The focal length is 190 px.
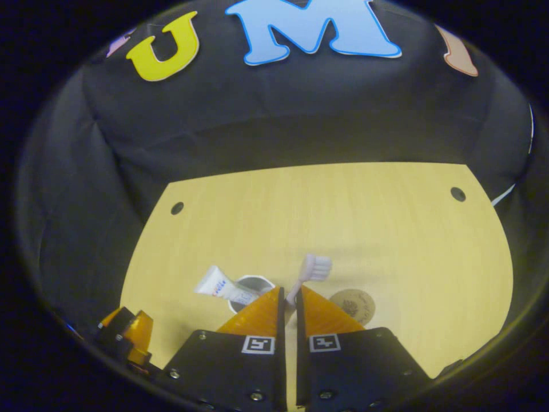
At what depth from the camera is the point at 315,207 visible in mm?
428

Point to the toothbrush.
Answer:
(312,272)

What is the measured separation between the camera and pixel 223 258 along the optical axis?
396 mm

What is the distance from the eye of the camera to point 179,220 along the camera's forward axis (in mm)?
533

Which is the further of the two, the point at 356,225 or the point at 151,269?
the point at 151,269

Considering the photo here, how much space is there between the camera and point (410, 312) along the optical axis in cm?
20.7

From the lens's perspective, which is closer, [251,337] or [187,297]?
[251,337]

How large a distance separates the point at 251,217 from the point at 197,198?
241 millimetres

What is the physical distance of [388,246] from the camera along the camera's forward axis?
31.2cm

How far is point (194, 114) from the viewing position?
1.386 ft

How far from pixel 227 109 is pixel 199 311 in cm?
55.0

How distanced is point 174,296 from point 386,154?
28.65 inches

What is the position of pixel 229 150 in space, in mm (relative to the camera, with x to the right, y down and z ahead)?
(-140, -193, 529)

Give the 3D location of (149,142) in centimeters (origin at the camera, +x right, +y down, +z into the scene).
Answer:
(-45.3, -25.7, 50.9)

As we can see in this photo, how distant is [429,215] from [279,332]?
44.2cm

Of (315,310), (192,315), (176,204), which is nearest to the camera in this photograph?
(315,310)

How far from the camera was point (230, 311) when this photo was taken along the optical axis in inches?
12.02

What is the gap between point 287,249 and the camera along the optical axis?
0.373 metres
